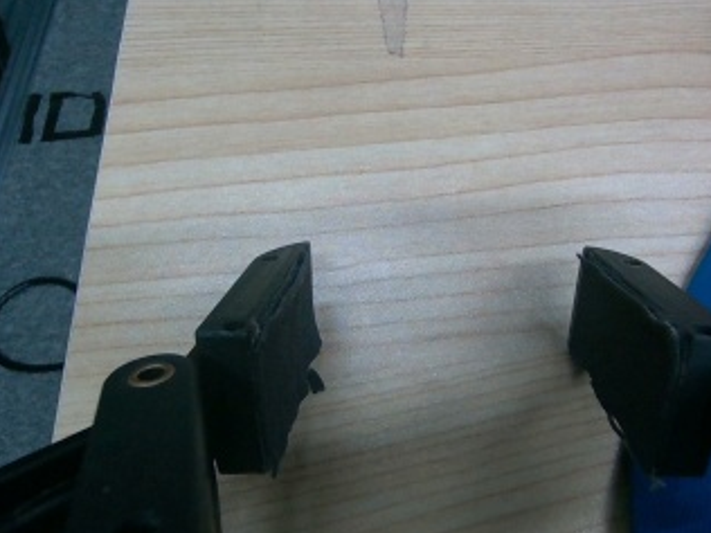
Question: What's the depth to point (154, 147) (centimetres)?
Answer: 13.2cm

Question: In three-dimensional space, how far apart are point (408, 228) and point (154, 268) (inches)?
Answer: 2.4in

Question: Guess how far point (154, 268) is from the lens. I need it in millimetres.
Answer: 117mm

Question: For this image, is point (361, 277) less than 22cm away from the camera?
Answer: Yes

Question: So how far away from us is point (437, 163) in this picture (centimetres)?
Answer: 12.5cm

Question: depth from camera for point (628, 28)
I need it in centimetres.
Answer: 14.1cm

